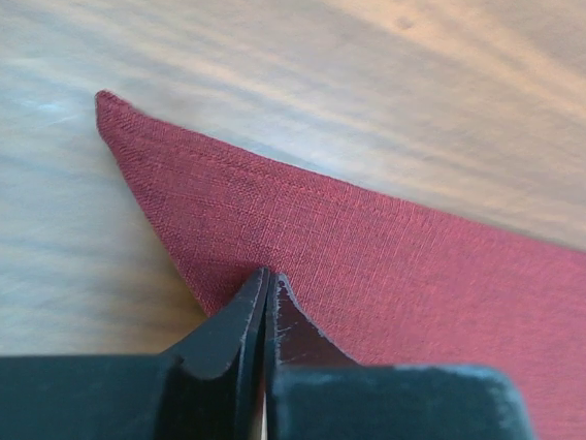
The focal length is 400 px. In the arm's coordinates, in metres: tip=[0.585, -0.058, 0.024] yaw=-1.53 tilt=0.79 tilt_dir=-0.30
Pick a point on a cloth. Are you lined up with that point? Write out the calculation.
Cloth: at (407, 283)
Where the gripper would land if lowered straight down: (266, 278)
Gap right in the picture ≈ 0.062 m
Gap up in the picture ≈ -0.007 m
Picture right, in the arm's axes = (cos(yaw), sin(yaw)) = (cos(-1.53), sin(-1.53)) = (0.041, -0.999)
Picture up, in the arm's axes = (-sin(yaw), cos(yaw)) = (0.999, 0.041)
Move = gap right × picture right + gap up × picture up = 0.062 × (0.041, -0.999) + (-0.007) × (0.999, 0.041) = (-0.004, -0.062) m
New position = tip + move = (0.585, -0.058) + (-0.004, -0.062) = (0.581, -0.120) m
Distance to move = √((-0.004)² + (-0.062)²) = 0.062 m
Lined up (within 0.02 m)? 0.062 ≥ 0.02, so no
